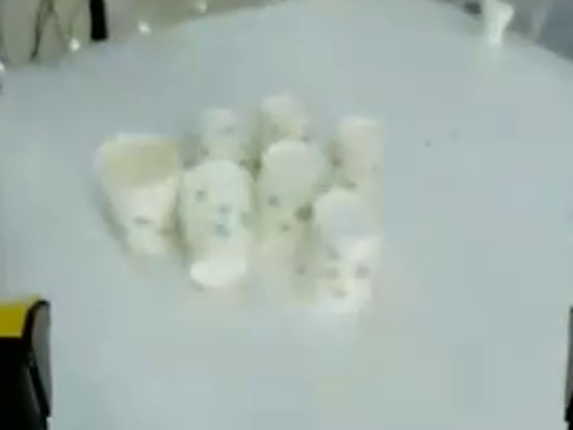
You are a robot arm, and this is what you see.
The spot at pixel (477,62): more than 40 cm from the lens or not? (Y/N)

Y

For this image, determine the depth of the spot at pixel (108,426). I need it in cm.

Estimated at 26.7 cm.

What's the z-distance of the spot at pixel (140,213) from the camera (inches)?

Its depth is about 13.6 in.

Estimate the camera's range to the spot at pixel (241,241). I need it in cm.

Looks like 34.5 cm.

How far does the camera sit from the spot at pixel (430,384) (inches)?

Around 12.3 in.

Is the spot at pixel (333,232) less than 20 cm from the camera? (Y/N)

N

